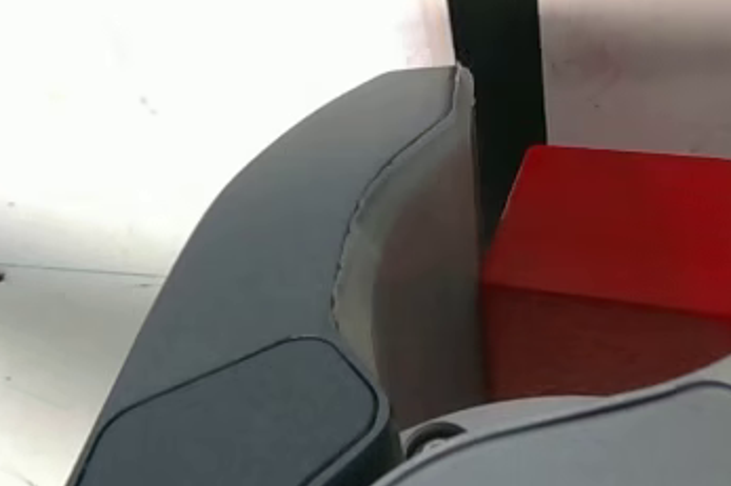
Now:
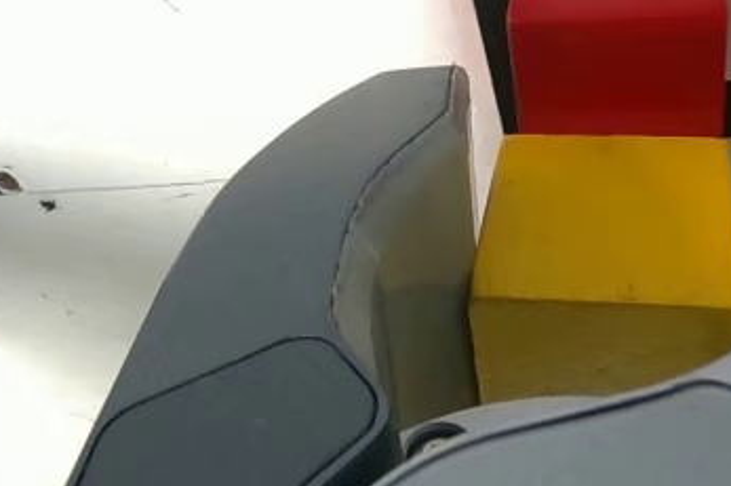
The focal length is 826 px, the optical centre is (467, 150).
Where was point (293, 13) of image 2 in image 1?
[275, 131]
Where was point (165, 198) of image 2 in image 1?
[120, 286]
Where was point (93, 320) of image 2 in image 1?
[32, 388]
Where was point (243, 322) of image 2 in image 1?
on the gripper
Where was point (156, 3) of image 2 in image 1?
[130, 103]
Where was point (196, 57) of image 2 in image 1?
[168, 159]
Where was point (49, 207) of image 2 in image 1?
out of view
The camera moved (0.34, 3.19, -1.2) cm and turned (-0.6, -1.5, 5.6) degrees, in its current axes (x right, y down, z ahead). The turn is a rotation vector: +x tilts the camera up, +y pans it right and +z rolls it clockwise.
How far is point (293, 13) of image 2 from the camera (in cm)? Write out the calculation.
In image 1: (275, 131)
Lens distortion: small
Corrected for the turn = (275, 131) rotated by (0.6, 1.5, -5.6) degrees = (296, 140)
Shift in y = 140 − 13 = 127 px
Pixels from centre = 140 − 150 = -10 px
Depth = (focal length × move down − pixels from centre × move ahead) ÷ shift = (826 × 3.19 − (-10) × (-1.2)) ÷ 127 = (2634.94 − 12) ÷ 127 = 2622.94 ÷ 127 = 20.7 cm
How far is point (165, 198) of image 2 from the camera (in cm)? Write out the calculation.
In image 1: (120, 286)
Lens distortion: small
Corrected for the turn = (120, 286) rotated by (0.6, 1.5, -5.6) degrees = (160, 308)
Shift in y = 308 − 198 = 110 px
Pixels from centre = 308 − 150 = 158 px
Depth = (focal length × move down − pixels from centre × move ahead) ÷ shift = (826 × 3.19 − 158 × (-1.2)) ÷ 110 = (2634.94 − (-189.6)) ÷ 110 = 2824.54 ÷ 110 = 25.7 cm
